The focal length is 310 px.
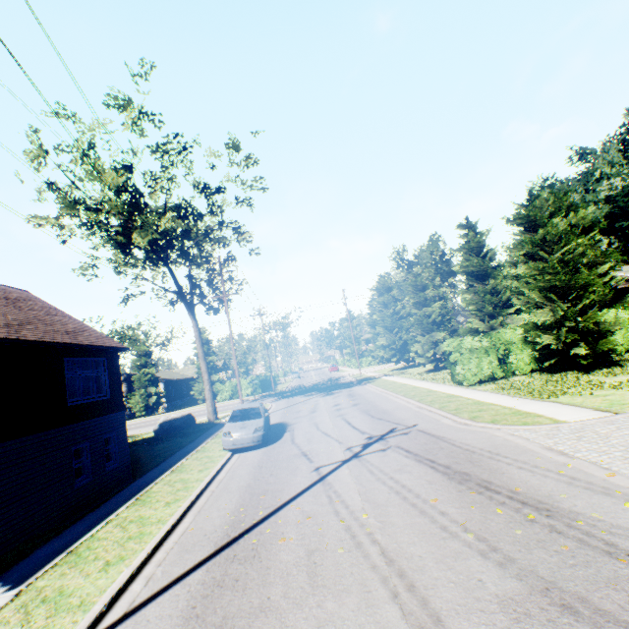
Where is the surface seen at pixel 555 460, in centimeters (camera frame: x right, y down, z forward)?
(531, 321, 692)

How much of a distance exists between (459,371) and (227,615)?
16.6m

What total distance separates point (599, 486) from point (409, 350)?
108ft

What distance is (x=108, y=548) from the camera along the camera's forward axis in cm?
673

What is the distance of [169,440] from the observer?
64.5 feet

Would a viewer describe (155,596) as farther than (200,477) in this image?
No

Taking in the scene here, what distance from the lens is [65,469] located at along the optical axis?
41.3ft

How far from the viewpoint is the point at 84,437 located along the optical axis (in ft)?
45.5

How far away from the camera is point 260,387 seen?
144ft

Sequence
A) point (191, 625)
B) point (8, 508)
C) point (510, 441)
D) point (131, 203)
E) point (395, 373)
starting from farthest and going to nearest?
1. point (395, 373)
2. point (131, 203)
3. point (8, 508)
4. point (510, 441)
5. point (191, 625)

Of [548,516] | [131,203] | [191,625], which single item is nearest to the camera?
[191,625]

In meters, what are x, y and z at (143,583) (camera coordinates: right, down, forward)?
(-2.96, 4.67, 5.46)

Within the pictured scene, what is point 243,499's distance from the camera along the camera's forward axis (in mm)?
8227

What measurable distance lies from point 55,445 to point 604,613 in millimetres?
16126

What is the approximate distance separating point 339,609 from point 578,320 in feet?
59.8

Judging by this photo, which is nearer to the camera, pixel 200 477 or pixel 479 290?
pixel 200 477

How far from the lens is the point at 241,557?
5.63m

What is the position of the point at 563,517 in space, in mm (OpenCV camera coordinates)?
(3930, 3201, 4961)

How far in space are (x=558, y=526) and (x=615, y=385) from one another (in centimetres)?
1056

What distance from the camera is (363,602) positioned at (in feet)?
13.4

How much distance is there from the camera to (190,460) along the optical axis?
519 inches

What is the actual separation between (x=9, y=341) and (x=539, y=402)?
18.9 m

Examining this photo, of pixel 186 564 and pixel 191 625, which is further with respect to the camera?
pixel 186 564
